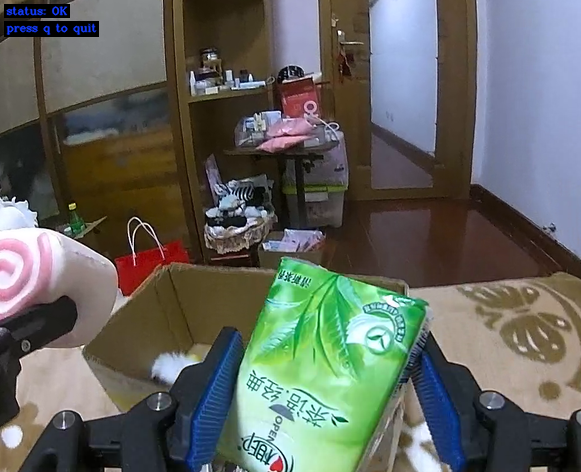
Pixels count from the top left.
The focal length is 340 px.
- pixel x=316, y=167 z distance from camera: 4.9 ft
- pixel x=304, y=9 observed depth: 5.1 ft
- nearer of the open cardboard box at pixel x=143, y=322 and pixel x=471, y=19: the open cardboard box at pixel x=143, y=322
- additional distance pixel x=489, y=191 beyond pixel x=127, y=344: 5.0 ft
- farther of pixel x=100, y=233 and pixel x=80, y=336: pixel x=100, y=233
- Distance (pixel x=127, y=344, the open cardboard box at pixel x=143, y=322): 0.1 ft
